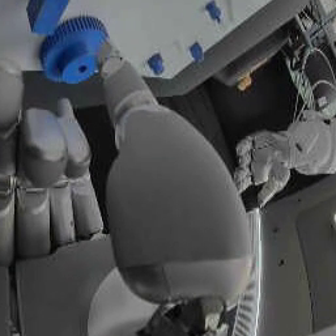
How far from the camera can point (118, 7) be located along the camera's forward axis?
4.16 inches

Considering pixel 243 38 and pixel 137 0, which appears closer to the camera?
pixel 137 0

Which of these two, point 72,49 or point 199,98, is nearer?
point 72,49

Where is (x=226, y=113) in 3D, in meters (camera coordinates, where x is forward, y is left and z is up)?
(2.958, -1.028, 0.701)

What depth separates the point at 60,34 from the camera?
85 mm

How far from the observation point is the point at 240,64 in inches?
55.08

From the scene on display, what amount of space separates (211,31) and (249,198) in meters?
3.411

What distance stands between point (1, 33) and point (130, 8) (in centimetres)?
9.8

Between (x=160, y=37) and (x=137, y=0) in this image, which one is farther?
(x=160, y=37)

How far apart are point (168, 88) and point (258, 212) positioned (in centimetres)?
325.5

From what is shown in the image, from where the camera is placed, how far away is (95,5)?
3.59 inches

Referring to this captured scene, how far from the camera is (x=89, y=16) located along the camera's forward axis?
0.313ft

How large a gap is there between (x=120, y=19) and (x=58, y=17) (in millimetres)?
79

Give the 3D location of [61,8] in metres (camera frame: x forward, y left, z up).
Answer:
(0.053, 0.042, 0.056)

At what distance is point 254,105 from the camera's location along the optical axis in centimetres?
280.9

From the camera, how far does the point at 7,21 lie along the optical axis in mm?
54

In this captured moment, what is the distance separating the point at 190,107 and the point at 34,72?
1.768m

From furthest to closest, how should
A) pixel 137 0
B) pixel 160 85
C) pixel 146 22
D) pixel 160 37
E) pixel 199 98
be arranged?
pixel 199 98 > pixel 160 85 > pixel 160 37 > pixel 146 22 > pixel 137 0

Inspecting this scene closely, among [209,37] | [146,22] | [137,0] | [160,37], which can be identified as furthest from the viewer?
[209,37]

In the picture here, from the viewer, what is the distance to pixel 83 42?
99 millimetres

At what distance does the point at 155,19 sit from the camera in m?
0.147

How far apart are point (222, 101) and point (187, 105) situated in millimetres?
1440

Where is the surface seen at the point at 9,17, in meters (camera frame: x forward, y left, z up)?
(0.053, 0.083, 0.067)
